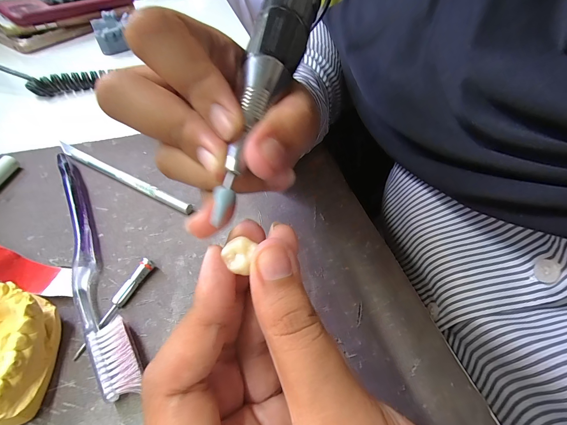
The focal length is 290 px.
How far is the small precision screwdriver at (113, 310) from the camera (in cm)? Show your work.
Opposite edges: (151, 261), (74, 361)
Physical size across the line of sight ≈ 7.1 cm
Size in the image = √((151 - 74)² + (361 - 261)²) = 126 px
Distance = focal length × physical size / size in the image = 290 × 7.1 / 126 = 16.3 cm
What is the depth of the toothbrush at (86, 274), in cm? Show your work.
Opposite edges: (57, 156), (130, 393)
Physical size across the line of sight ≈ 15.4 cm
Size in the image = √((130 - 57)² + (393 - 156)²) = 248 px
Distance = focal length × physical size / size in the image = 290 × 15.4 / 248 = 18.0 cm
